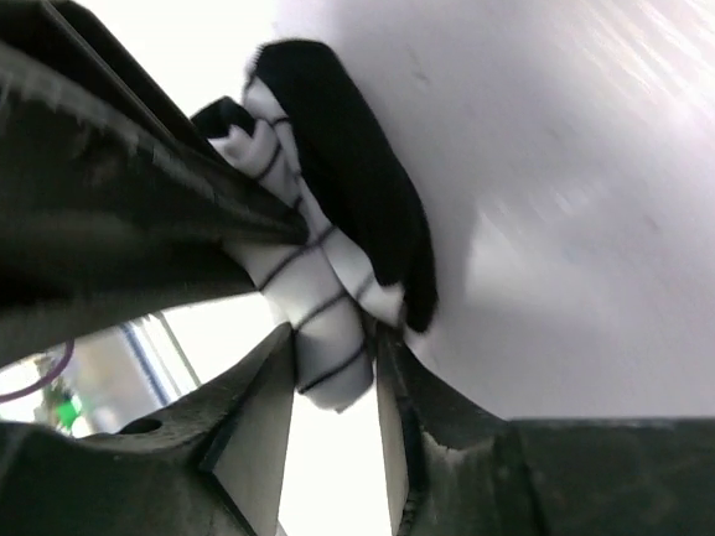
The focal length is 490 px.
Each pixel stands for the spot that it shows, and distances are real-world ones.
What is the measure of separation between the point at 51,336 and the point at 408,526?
2.78 inches

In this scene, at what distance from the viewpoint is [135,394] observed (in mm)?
415

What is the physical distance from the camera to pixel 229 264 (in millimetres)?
132

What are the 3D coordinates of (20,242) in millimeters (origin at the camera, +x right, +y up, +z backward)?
(-58, 4, -82)

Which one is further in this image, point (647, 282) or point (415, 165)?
point (415, 165)

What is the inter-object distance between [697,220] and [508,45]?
0.047 meters

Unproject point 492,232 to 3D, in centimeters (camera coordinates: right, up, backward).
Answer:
(3.1, 0.8, -11.2)

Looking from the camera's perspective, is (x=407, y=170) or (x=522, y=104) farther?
(x=407, y=170)

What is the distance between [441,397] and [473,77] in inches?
2.60

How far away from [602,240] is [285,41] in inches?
3.83

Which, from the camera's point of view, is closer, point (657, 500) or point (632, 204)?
point (657, 500)

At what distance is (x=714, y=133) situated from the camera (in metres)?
0.077

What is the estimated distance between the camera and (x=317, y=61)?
0.127 metres

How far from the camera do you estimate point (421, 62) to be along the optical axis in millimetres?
111

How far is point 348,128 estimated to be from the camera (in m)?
0.124

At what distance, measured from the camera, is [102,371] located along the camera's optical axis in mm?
491

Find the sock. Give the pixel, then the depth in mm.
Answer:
(319, 277), 135 mm

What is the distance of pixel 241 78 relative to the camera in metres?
0.162
